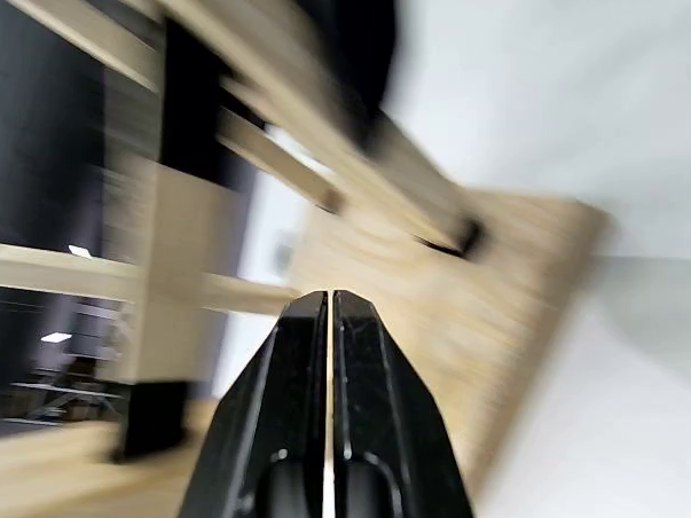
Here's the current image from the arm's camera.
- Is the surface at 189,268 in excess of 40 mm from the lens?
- Yes
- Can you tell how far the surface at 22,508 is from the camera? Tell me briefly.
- Somewhere near 77 mm.
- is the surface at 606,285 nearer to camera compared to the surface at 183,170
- No
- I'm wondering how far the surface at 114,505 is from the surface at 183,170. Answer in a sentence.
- It's about 91 mm.
